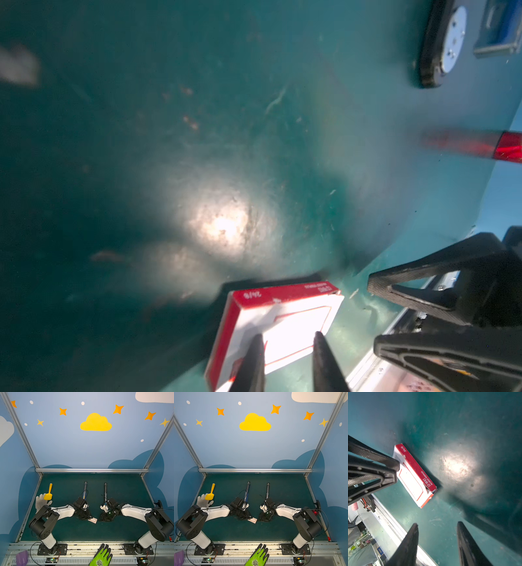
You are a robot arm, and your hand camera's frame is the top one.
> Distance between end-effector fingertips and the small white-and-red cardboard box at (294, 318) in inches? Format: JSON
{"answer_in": 0.5}
